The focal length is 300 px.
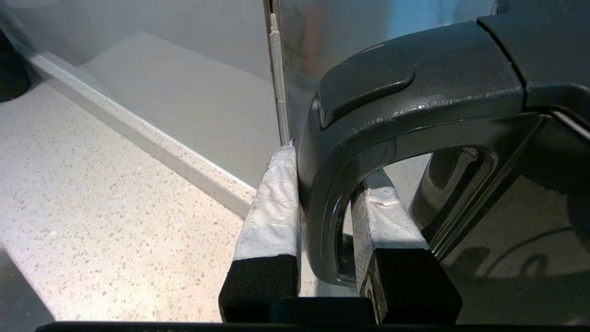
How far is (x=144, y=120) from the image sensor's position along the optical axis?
335mm

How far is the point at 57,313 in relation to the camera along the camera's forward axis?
0.25 meters

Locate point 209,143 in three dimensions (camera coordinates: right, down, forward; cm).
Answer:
(-7.8, -2.4, 26.9)

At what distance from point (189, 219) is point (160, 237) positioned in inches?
1.23

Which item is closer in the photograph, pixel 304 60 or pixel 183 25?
pixel 304 60

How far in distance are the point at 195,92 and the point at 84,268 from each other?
196 millimetres

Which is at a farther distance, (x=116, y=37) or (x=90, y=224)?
(x=90, y=224)

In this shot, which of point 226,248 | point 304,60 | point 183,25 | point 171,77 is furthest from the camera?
point 226,248

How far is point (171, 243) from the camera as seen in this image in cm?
28.5

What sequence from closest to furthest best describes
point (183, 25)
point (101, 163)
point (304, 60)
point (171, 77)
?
point (304, 60) < point (183, 25) < point (171, 77) < point (101, 163)

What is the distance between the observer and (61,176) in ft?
1.12

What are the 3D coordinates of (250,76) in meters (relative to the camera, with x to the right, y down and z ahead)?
(-0.026, -0.055, 0.174)

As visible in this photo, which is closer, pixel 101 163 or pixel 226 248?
pixel 226 248

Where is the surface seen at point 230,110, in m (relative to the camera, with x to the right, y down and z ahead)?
(-0.047, -0.043, 0.213)

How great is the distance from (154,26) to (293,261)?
0.20 metres

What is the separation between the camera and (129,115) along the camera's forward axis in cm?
34.4

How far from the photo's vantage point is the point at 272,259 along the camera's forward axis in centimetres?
7.9

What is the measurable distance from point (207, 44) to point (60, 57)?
33.4cm

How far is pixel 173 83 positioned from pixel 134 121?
128 millimetres

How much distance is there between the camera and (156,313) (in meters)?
0.24

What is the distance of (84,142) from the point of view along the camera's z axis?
1.238 feet

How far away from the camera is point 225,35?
16.5 cm
